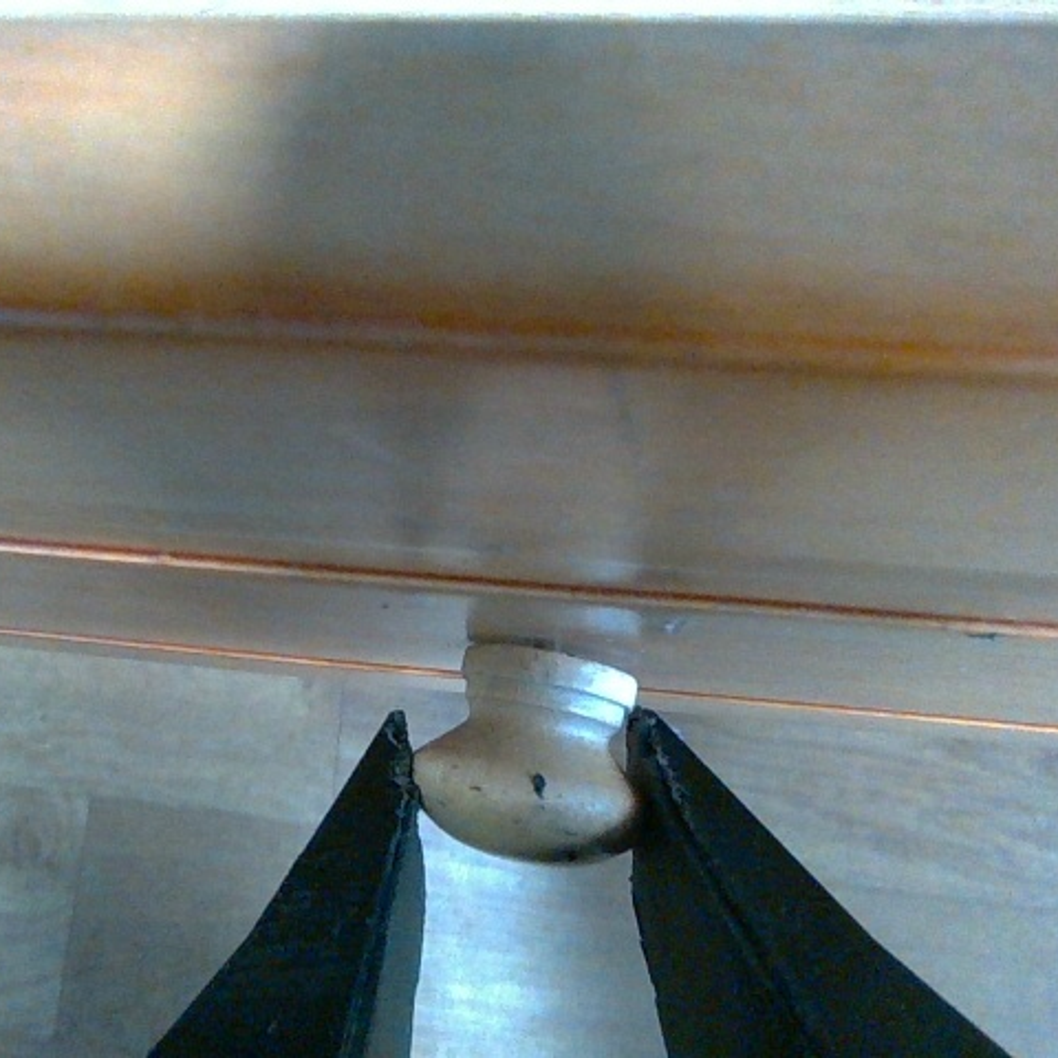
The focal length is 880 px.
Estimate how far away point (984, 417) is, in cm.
4.8
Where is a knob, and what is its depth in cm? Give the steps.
Position in the image: (538, 710)
Edge pixels: (519, 860), (543, 643)
Size in pixels = √((543 − 519)² + (860 − 643)²) = 218 px
Actual size ≈ 2.1 cm
Depth = focal length × actual size ÷ size in pixels = 880 × 2.1 ÷ 218 = 8.5 cm
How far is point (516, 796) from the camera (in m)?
0.081
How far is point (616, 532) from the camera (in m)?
0.067
